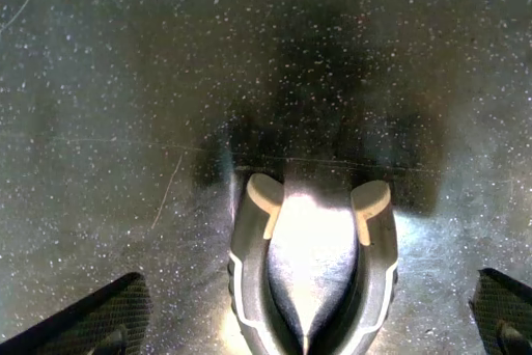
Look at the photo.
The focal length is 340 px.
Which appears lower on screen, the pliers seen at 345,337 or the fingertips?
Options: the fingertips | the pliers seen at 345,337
the pliers seen at 345,337
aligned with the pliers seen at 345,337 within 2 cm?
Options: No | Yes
No
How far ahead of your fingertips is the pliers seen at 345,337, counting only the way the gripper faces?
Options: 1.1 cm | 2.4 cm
1.1 cm
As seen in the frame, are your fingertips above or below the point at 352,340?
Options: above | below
above
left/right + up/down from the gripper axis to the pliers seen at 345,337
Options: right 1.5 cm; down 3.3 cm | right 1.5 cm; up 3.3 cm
right 1.5 cm; down 3.3 cm
